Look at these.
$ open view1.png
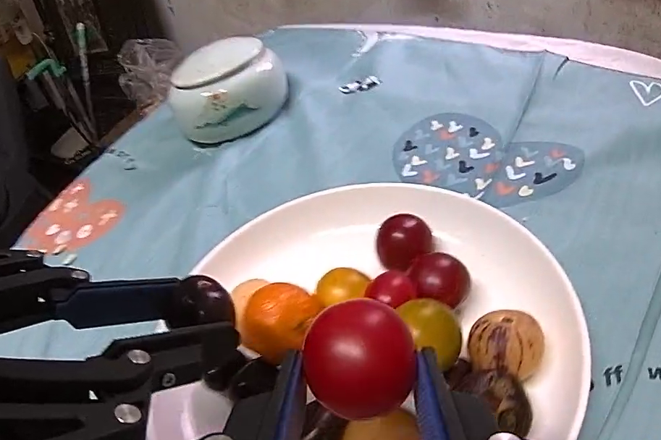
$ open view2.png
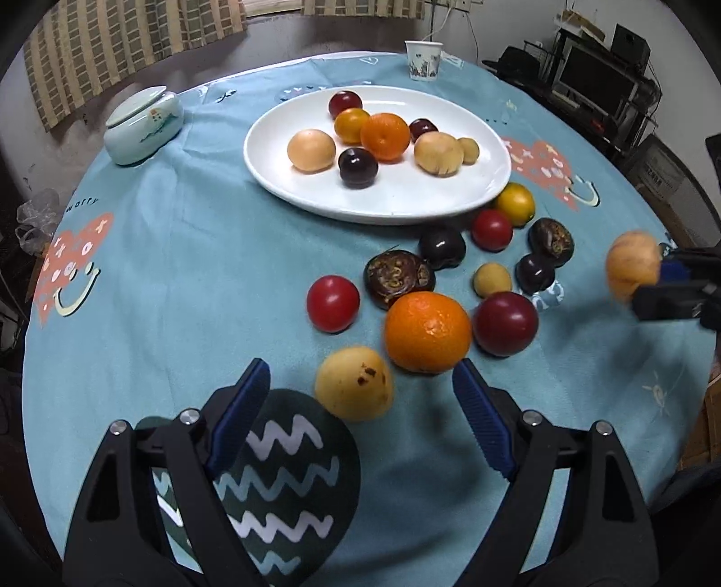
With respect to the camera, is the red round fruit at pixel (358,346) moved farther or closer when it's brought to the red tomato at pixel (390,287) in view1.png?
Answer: farther
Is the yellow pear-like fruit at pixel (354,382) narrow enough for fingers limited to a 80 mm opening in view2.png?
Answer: yes
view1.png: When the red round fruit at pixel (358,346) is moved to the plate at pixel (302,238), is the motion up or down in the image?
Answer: up
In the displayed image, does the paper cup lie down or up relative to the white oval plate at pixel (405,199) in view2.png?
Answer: up
